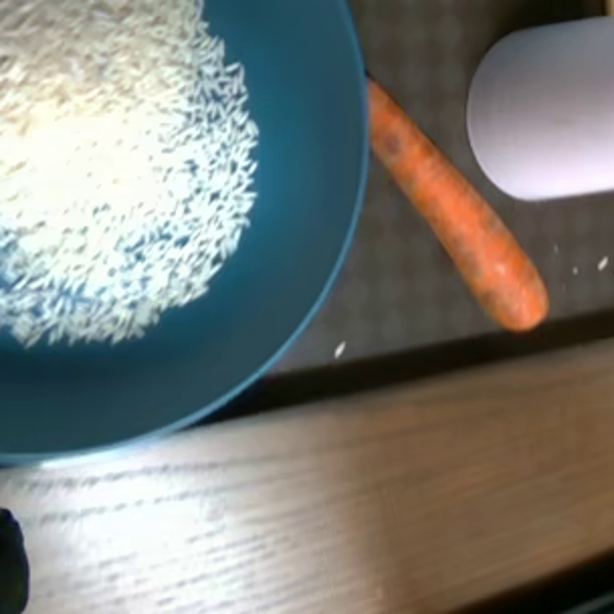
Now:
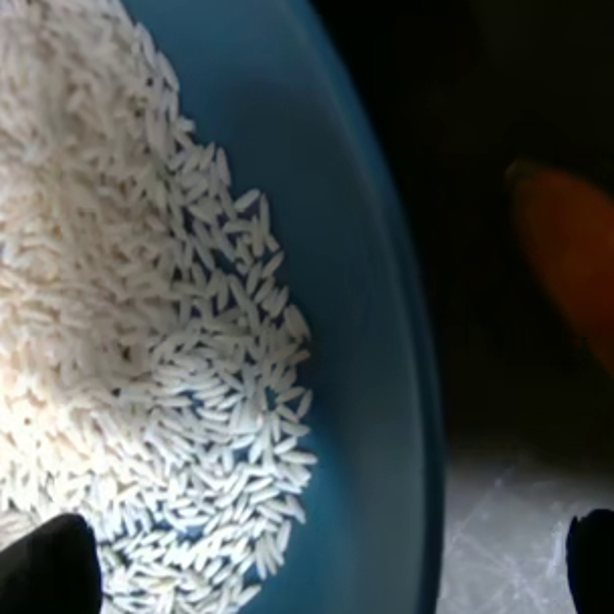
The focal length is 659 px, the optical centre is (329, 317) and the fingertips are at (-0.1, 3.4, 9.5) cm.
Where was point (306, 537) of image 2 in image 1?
[251, 233]
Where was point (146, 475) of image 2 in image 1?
[162, 206]
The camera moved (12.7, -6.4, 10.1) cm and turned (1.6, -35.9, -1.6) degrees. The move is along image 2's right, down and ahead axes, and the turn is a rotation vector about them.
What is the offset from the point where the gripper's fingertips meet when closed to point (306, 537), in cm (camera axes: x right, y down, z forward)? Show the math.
In image 1: (251, 233)
Lens distortion: small
With the camera's turn undone = (251, 233) rotated by (-1.6, 35.9, 1.6) degrees = (699, 246)
Shift in x = 699 - 306 = 393 px
Pixels from centre = 699 - 329 = 370 px
Depth = (focal length * move right - pixels from centre * move ahead) / shift = (659 * 12.7 - 370 * 10.1) / 393 = (8369.3 - 3737) / 393 = 4632.3 / 393 = 11.8 cm
Right of the camera = (x - centre x) * depth / focal length = (306 - 329) * 11.8 / 659 = -0.4 cm
Down from the camera = (y - centre y) * depth / focal length = (537 - 317) * 11.8 / 659 = 3.9 cm
From the fingertips = (right, down, depth) - fingertips = (-0.4, 3.9, 11.8) - (-0.1, 3.4, 9.5) = (-0.3, 0.5, 2.3) cm
Would the fingertips close on that exact spot? no
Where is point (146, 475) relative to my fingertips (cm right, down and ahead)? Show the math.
In image 1: (162, 206)
Lens distortion: small
With the camera's turn undone = (162, 206) rotated by (-1.6, 35.9, 1.6) degrees = (594, 222)
Shift in x = 594 - 146 = 448 px
Pixels from centre = 594 - 329 = 265 px
Depth = (focal length * move right - pixels from centre * move ahead) / shift = (659 * 12.7 - 265 * 10.1) / 448 = (8369.3 - 2676.5) / 448 = 5692.8 / 448 = 12.7 cm
Right of the camera = (x - centre x) * depth / focal length = (146 - 329) * 12.7 / 659 = -3.5 cm
Down from the camera = (y - centre y) * depth / focal length = (475 - 317) * 12.7 / 659 = 3.0 cm
From the fingertips = (right, down, depth) - fingertips = (-3.5, 3.0, 12.7) - (-0.1, 3.4, 9.5) = (-3.4, -0.4, 3.2) cm
Would the fingertips close on that exact spot? no
